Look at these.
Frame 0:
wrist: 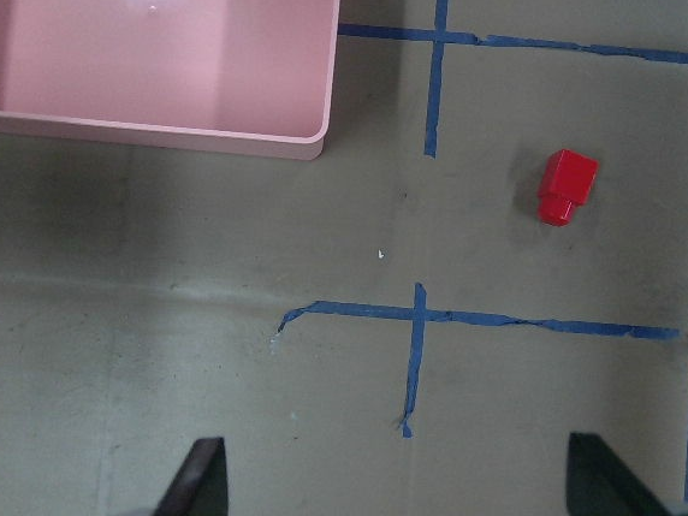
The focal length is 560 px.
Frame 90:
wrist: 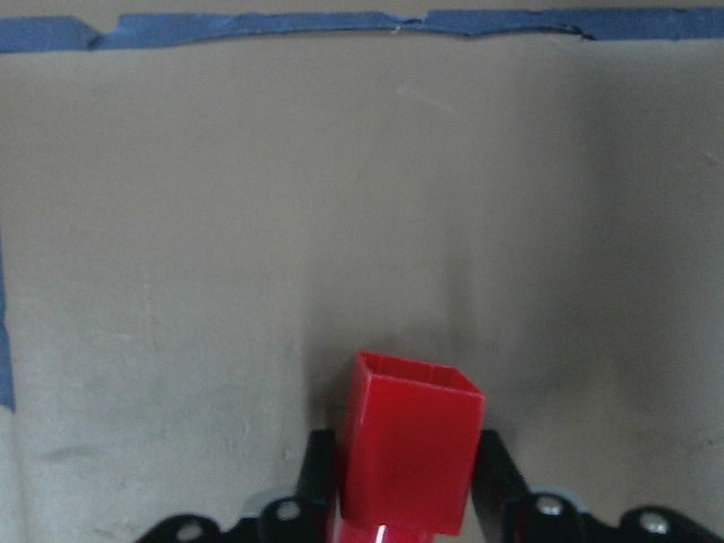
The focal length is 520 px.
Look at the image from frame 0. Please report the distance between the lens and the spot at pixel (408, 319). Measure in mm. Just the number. 469
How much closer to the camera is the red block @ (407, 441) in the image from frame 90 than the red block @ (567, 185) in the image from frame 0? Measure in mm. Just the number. 306
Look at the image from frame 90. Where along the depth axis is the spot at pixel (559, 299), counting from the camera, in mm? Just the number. 166
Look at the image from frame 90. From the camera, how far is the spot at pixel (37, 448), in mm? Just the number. 153
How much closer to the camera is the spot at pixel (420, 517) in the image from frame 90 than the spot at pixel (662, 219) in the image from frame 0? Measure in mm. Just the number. 337
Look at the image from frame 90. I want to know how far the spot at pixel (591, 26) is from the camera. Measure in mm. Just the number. 164
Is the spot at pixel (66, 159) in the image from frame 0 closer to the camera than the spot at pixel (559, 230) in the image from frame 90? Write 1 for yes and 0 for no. 0
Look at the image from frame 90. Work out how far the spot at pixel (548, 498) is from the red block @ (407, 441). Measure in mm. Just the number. 35
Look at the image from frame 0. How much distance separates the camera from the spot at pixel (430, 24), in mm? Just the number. 475
